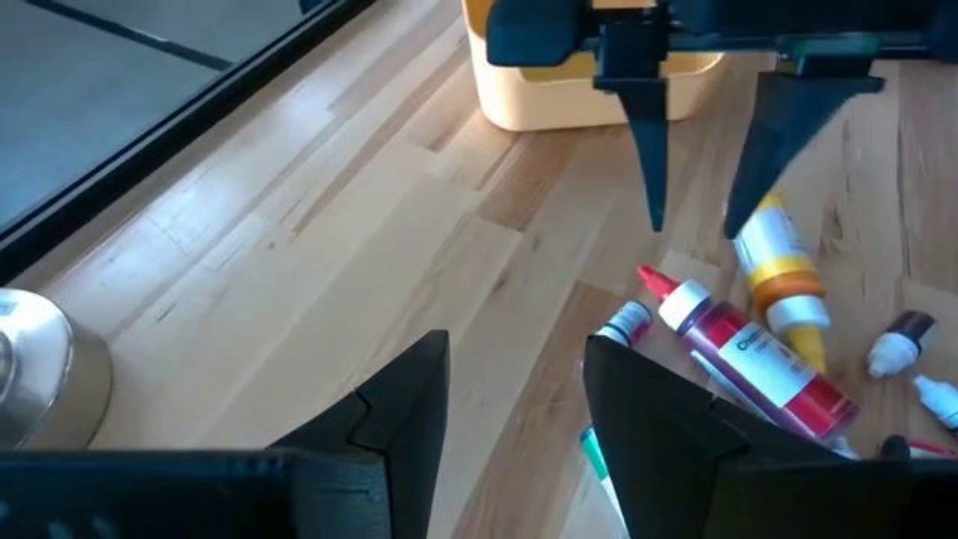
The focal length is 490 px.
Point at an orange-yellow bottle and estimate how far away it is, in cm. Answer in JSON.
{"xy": [770, 249], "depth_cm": 27.2}
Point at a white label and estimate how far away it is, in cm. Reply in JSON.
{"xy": [767, 364], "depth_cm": 22.7}
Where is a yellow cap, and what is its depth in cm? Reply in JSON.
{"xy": [806, 343], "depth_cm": 24.7}
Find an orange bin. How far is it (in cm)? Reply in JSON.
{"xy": [533, 98], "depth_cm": 35.3}
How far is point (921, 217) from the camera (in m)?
0.33
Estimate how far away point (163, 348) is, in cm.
27.4
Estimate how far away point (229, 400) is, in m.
0.26
